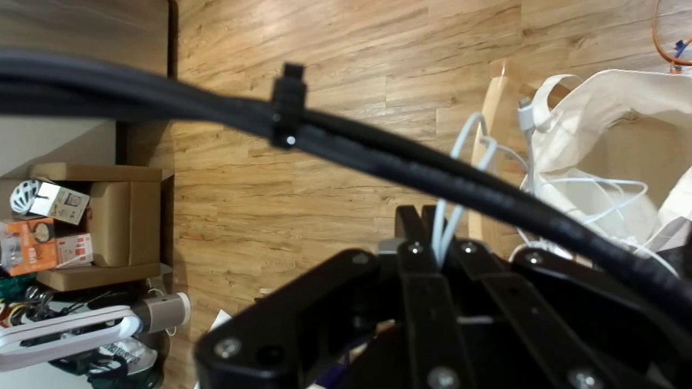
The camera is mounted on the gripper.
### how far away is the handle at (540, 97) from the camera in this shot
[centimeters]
Around 67.4 cm.

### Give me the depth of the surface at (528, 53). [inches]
Estimated at 58.2 in.

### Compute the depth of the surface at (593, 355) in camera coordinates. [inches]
It's roughly 3.0 in from the lens.

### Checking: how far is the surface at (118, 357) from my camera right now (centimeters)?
Roughly 295.8 cm from the viewpoint.

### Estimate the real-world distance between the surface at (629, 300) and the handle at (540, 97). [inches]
It's about 25.8 in.

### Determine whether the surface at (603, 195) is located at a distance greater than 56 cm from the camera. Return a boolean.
true

